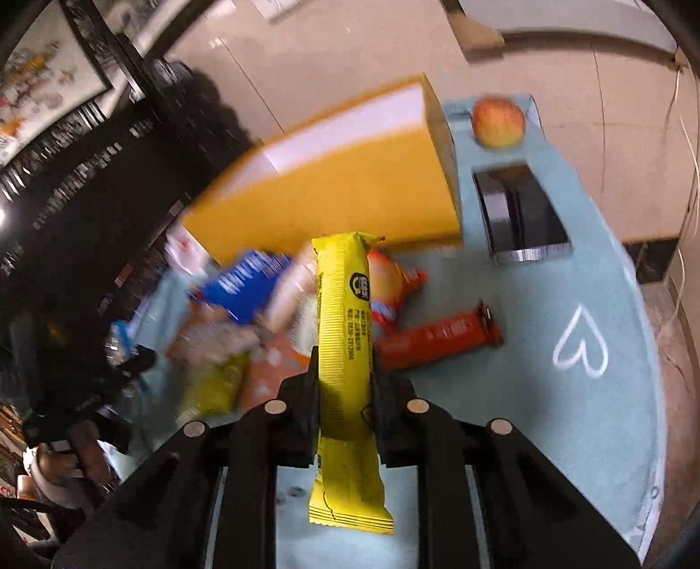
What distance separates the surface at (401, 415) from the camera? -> 3.0 inches
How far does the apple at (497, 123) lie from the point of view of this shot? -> 10.5 inches
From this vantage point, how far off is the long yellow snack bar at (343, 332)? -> 3.9 inches
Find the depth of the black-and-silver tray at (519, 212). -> 8.4 inches
